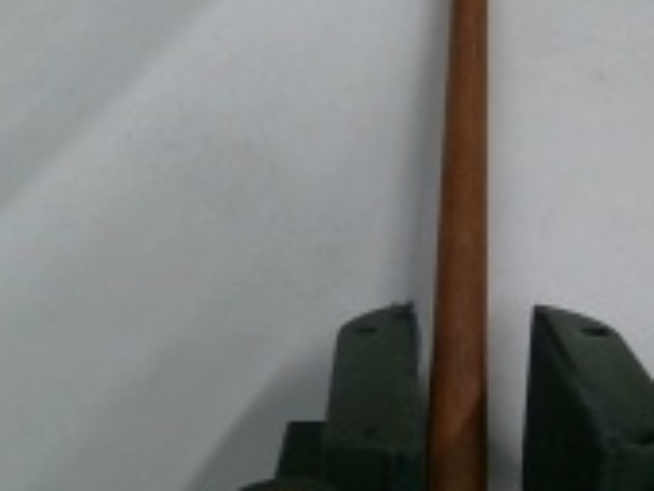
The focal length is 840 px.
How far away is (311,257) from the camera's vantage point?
0.124 meters

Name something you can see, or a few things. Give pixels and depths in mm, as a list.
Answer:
- brown chopstick [466, 152]: 124 mm

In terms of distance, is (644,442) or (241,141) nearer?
(644,442)

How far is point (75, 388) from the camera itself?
0.116 meters

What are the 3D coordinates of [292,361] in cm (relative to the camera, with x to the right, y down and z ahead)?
(-0.5, 1.6, 11.7)

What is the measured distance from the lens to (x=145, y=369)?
0.384 feet

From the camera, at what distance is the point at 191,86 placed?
138 mm

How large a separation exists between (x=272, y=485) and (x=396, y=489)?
1.1cm

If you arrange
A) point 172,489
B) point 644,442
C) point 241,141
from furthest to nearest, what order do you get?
point 241,141, point 172,489, point 644,442

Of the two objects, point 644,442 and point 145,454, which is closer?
point 644,442

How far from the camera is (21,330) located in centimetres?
12.0

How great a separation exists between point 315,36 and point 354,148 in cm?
2.3

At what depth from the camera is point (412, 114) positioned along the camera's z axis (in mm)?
135

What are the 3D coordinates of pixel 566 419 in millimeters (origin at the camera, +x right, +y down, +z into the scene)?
(23, 17, 78)

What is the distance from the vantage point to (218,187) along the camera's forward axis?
130 mm

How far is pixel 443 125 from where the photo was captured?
13.5 centimetres

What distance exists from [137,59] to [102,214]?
2.8 centimetres
